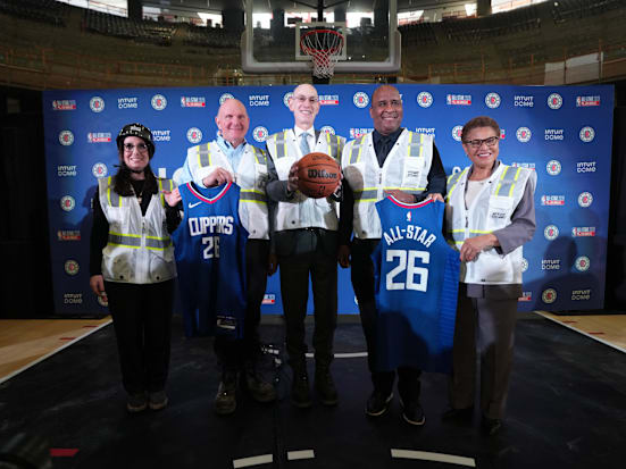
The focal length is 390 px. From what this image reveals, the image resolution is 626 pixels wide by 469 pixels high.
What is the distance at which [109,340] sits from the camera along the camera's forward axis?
12.8 ft

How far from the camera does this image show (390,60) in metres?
5.33

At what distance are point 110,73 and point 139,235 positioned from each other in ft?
47.5

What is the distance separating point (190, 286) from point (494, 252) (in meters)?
1.79

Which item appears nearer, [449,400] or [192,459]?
[192,459]

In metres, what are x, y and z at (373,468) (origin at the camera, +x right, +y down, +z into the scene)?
(0.30, 1.17, 1.94)

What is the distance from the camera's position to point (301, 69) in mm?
5345

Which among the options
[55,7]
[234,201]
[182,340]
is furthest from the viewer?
[55,7]

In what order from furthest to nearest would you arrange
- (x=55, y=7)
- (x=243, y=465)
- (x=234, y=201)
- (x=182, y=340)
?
(x=55, y=7)
(x=182, y=340)
(x=234, y=201)
(x=243, y=465)

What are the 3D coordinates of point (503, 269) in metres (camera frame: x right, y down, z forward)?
(1.03, 0.19, 2.11)

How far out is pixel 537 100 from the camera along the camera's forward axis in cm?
454

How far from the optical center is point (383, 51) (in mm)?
5869

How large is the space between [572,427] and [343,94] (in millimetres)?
3658

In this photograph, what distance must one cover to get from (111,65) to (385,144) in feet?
51.3

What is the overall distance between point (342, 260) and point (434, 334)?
2.32 feet

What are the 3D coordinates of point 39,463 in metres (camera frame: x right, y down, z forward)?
(-0.66, 0.55, 0.92)

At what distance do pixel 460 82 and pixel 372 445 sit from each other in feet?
48.4

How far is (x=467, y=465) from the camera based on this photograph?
1.98 metres

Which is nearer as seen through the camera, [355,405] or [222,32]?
[355,405]

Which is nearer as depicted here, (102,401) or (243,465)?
(243,465)

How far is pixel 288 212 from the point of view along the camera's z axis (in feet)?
7.78

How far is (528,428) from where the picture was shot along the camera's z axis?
2.33m

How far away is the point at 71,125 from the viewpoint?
453 cm
